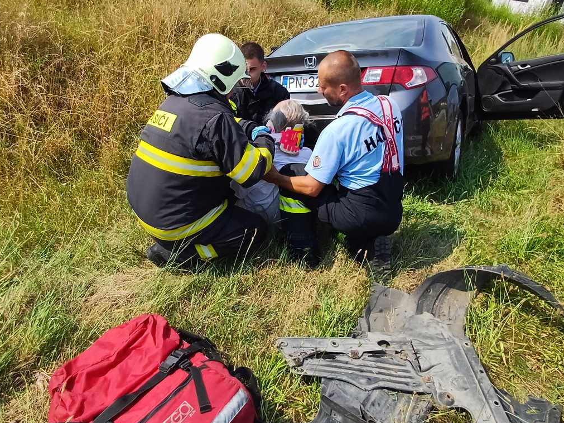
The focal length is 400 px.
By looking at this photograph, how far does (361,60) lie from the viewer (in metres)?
2.98

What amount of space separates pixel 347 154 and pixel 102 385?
171 centimetres

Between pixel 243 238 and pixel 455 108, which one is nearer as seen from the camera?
pixel 243 238

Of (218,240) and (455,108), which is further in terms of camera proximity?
(455,108)

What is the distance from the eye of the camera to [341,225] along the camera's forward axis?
101 inches

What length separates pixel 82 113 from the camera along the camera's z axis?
3711mm

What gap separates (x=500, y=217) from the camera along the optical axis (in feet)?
11.0

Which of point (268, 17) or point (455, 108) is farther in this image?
point (268, 17)

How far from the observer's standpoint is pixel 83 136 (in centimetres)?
370

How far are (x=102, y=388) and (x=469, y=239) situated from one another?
8.52 feet

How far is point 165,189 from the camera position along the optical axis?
226 centimetres

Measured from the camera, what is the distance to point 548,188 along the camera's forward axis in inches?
148

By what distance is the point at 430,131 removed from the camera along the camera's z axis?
3067 millimetres

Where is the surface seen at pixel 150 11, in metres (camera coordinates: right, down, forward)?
(-1.63, -2.50, 4.80)

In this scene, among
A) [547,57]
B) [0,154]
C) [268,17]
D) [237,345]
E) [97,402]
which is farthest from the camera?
[268,17]

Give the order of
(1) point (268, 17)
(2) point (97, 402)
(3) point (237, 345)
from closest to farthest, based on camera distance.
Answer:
(2) point (97, 402) < (3) point (237, 345) < (1) point (268, 17)

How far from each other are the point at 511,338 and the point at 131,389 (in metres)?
1.94

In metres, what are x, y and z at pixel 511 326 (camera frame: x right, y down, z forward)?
(1.26, 0.62, 2.24)

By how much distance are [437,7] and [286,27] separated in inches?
172

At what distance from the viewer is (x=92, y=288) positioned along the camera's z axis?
2430mm

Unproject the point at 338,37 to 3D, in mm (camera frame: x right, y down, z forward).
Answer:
(533, -1657, 3694)

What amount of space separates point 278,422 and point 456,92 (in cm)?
286

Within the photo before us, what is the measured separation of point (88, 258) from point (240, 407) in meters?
1.60
